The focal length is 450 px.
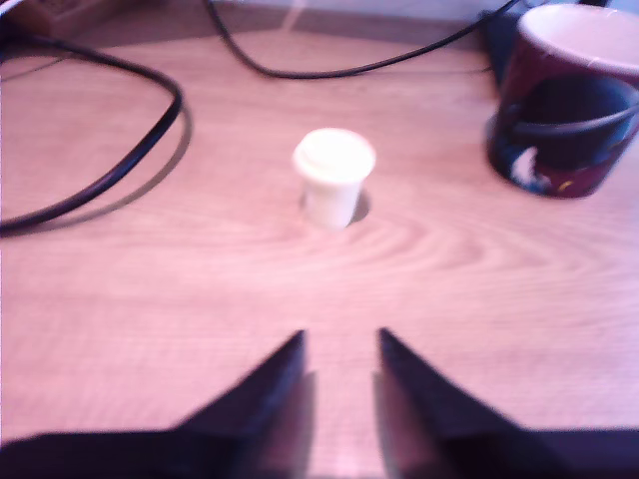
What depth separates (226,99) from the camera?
0.327 meters

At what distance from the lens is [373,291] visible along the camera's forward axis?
206 millimetres

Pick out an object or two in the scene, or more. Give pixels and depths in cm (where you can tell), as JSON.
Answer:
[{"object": "table", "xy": [478, 299], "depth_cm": 20.5}, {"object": "black cable", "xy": [120, 164]}, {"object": "coffee cup", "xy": [566, 99], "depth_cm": 22.2}, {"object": "coffee capsule", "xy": [333, 177], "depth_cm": 20.3}]

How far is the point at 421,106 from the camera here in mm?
334

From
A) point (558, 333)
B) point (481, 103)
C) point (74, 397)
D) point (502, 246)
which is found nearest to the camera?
point (74, 397)

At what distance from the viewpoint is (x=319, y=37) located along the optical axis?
16.47 inches

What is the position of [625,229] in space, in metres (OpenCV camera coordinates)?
(0.165, -0.006, 0.245)

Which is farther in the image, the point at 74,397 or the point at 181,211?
the point at 181,211

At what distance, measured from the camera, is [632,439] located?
5.5 centimetres

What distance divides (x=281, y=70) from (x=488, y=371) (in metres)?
0.280

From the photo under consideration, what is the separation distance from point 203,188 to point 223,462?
20.2 centimetres

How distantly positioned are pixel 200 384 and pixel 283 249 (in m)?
0.076

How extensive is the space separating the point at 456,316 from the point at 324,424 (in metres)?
0.076

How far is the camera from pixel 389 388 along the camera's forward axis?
0.110 m

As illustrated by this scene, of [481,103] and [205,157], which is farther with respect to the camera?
[481,103]

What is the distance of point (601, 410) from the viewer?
0.556 feet

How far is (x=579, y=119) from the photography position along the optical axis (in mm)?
224

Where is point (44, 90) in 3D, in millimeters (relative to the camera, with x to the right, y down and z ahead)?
(-194, -106, 323)
